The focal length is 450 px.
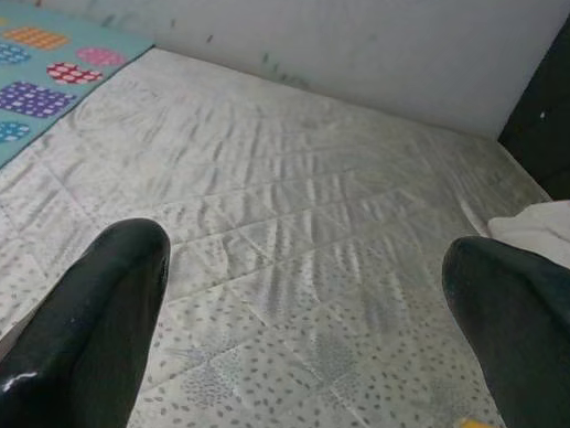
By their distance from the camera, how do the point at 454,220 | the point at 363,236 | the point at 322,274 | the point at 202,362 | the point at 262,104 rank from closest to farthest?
the point at 202,362
the point at 322,274
the point at 363,236
the point at 454,220
the point at 262,104

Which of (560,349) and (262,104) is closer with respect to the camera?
(560,349)

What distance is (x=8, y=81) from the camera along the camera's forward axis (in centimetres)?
94.7

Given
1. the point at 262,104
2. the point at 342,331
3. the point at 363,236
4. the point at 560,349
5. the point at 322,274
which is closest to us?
the point at 560,349

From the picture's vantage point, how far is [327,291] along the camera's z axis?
0.66 metres

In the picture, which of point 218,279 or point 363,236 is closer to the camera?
point 218,279

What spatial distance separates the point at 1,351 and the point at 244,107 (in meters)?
1.16

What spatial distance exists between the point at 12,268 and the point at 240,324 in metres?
0.29

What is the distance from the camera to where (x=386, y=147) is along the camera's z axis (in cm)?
122.2

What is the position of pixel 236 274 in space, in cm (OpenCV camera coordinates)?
(-6.9, 8.6, 64.3)

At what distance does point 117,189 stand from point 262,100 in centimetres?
62.6

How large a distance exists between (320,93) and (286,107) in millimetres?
262

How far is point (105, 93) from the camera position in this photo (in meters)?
1.03

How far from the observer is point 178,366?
1.618ft

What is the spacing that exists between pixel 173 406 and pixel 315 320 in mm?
226

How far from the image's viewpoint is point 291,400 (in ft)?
1.62

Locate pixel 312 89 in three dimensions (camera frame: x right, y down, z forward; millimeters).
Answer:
(91, -406, 1475)

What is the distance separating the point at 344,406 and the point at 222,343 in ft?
0.52

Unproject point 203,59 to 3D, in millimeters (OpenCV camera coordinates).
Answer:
(-260, -494, 1435)

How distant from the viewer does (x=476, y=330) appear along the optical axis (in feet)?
0.30

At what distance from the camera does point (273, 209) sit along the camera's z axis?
812 mm

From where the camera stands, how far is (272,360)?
536mm

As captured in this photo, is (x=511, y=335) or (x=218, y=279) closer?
(x=511, y=335)
